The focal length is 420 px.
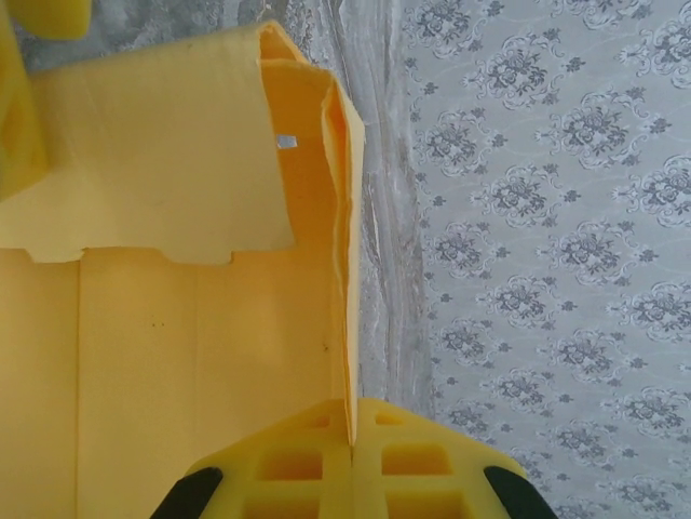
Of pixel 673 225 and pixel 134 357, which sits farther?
pixel 673 225

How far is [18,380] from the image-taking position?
123 millimetres

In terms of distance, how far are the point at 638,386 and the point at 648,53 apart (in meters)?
0.320

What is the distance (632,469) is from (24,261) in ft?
1.940

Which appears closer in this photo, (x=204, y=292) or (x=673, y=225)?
(x=204, y=292)

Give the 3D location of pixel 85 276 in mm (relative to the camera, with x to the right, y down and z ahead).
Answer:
(-86, 5, 138)

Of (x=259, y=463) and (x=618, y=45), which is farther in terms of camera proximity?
(x=618, y=45)

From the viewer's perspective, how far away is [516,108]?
0.396 m

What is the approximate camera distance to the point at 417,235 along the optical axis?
17.62 inches

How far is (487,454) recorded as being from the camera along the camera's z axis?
0.067 metres

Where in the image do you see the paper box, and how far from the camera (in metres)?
(162, 324), 0.139 metres

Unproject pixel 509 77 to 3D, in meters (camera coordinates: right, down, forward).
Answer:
(0.151, -0.170, 0.390)

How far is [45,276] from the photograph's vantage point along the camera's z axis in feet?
0.425

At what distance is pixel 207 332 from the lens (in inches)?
5.40

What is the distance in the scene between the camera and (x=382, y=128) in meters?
0.360

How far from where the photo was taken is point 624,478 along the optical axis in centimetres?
47.8

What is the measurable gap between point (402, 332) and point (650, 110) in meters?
0.289

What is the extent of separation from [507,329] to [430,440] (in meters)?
0.441
